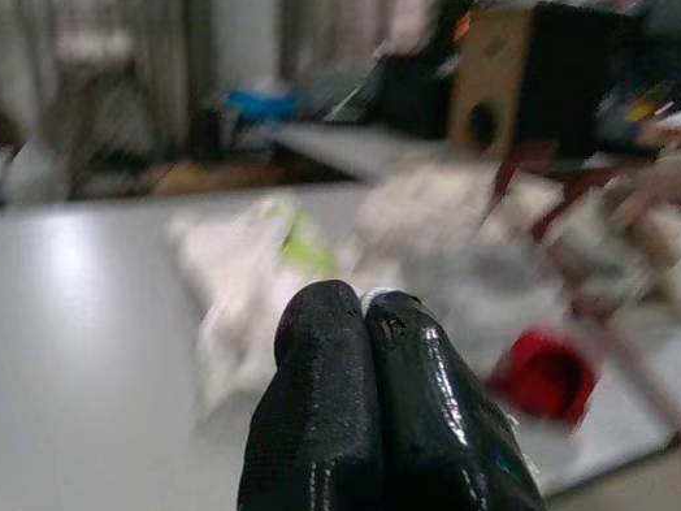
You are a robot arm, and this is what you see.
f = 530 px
In terms of distance from the camera, by what margin does the surface at x=638, y=265 exceed the surface at x=484, y=254?
114 millimeters.
In terms of distance from the camera, by what margin does the surface at x=173, y=289 exceed the surface at x=530, y=405?
185 millimeters.
In terms of distance from the camera, by what margin does the surface at x=658, y=238 exceed the surface at x=325, y=332?
441 millimeters.
Could you work out the distance between the surface at x=484, y=254 and the surface at x=638, y=265?
215 millimeters.
camera to the surface at x=420, y=282 distance pls
427 millimeters.
